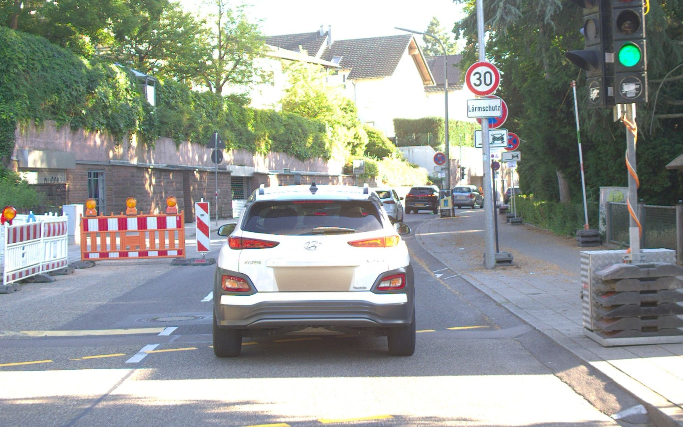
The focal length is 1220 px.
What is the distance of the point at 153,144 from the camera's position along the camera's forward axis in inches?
1874

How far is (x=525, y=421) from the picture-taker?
320 inches

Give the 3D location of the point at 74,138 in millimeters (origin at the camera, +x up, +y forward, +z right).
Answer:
(2245, 39256, -8542)

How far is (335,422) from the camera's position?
8.16 meters

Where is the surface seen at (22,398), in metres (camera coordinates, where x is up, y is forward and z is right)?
(-1.44, 9.30, -2.42)

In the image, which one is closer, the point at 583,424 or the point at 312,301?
the point at 583,424

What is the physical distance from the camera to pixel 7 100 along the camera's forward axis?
3605 cm

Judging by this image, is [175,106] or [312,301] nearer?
[312,301]

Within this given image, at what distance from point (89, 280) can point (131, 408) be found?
13233mm

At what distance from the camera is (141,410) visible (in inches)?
342

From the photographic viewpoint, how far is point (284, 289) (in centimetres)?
1009

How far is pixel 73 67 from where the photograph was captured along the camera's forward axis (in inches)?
1547

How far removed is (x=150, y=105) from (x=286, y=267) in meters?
37.2

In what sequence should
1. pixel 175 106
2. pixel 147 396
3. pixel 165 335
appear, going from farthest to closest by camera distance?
pixel 175 106
pixel 165 335
pixel 147 396

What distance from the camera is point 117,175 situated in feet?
140

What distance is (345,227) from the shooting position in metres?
10.2

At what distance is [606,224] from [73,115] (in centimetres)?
1923

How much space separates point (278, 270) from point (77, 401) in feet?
6.44

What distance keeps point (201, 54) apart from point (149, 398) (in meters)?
49.7

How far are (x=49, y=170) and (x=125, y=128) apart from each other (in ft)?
20.3

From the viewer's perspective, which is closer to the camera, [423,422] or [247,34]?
[423,422]

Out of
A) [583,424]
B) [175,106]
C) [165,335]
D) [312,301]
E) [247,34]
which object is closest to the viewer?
[583,424]

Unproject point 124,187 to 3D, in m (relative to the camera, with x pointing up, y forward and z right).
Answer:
(0.77, 43.25, -7.61)
